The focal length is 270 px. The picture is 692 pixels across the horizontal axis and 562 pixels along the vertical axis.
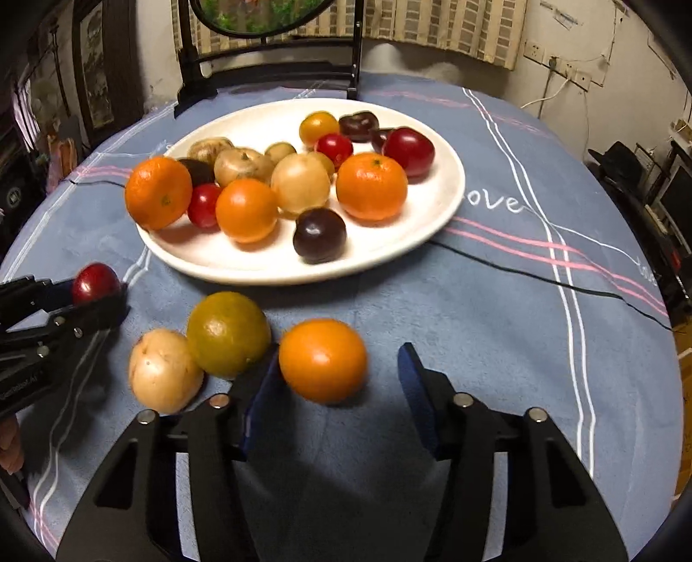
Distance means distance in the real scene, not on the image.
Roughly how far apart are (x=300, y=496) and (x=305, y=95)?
51.0 cm

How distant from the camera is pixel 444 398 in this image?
0.08m

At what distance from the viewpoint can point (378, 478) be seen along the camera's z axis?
0.09 metres

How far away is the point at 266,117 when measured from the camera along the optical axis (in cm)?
24.7

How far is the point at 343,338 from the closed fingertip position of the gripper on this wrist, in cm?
3.3

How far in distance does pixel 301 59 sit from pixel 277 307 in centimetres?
116.9

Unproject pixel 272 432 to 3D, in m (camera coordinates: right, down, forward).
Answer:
(-0.031, 0.066, 0.100)

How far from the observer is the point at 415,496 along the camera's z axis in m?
0.08

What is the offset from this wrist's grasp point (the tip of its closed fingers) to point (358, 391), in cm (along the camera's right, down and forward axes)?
(0.6, 1.3, -1.6)

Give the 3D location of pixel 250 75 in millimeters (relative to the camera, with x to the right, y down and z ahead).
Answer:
(-176, -394, 371)

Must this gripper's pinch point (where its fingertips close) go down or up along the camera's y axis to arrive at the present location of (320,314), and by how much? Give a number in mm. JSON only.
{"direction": "up", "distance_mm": 20}

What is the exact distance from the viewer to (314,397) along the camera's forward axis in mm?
94

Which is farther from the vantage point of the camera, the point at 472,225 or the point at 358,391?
the point at 472,225

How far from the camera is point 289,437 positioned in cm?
9.9

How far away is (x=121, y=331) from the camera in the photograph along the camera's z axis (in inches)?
4.85

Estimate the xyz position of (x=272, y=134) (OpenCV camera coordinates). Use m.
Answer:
(-0.074, -0.157, 0.245)

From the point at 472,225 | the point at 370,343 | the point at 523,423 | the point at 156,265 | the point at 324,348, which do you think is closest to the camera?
the point at 523,423

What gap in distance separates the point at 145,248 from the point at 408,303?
0.626 ft

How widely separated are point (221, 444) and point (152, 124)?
21.98 inches

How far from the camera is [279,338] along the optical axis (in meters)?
0.13

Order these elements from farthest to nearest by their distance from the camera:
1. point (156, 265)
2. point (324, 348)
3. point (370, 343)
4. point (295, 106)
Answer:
point (295, 106) → point (156, 265) → point (370, 343) → point (324, 348)

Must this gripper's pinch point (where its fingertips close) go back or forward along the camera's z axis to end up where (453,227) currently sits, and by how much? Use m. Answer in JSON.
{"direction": "forward", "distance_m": 0.044}

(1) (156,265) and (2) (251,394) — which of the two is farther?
(1) (156,265)

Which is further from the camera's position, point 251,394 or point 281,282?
point 281,282

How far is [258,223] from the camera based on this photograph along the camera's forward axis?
5.50 inches

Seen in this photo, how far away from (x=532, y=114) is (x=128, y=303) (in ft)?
4.21

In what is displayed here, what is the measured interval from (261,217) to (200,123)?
0.992 feet
